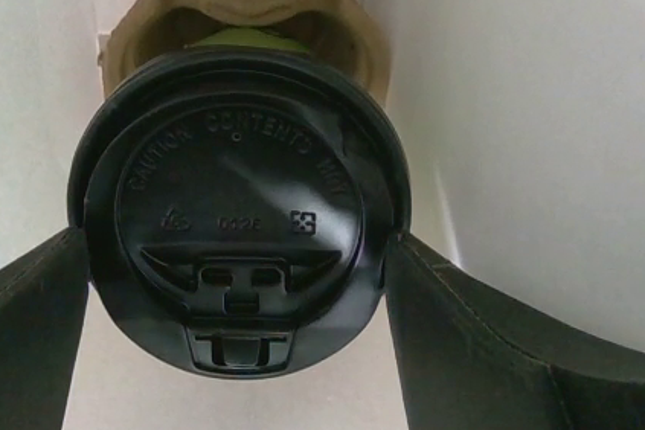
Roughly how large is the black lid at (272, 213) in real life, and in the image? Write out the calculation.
Physical size ≈ 8.3 cm
Edge pixels: (70, 213), (409, 213)
Size in the image = 409 − 70 = 339 px
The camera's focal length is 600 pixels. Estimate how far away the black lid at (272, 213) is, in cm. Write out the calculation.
Depth = focal length × physical size ÷ size in the image = 600 × 8.3 ÷ 339 = 14.7 cm
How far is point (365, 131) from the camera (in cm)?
14.4
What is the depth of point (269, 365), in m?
0.15
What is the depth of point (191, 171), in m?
0.15
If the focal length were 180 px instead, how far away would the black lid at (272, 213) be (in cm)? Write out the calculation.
Depth = focal length × physical size ÷ size in the image = 180 × 8.3 ÷ 339 = 4.4 cm
